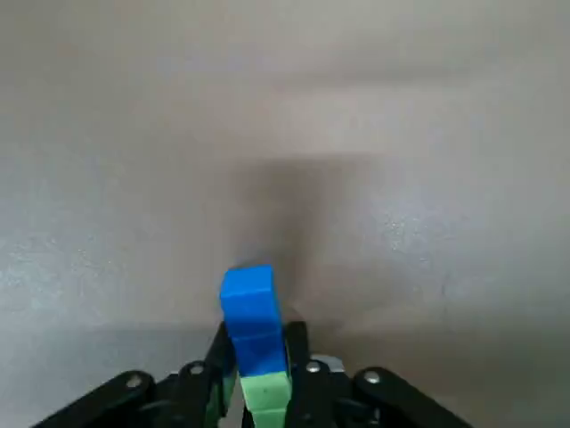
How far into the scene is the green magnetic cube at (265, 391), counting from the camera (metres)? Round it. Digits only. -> 0.13
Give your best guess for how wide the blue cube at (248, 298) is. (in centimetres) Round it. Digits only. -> 2
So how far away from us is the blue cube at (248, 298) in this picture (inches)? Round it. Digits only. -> 5
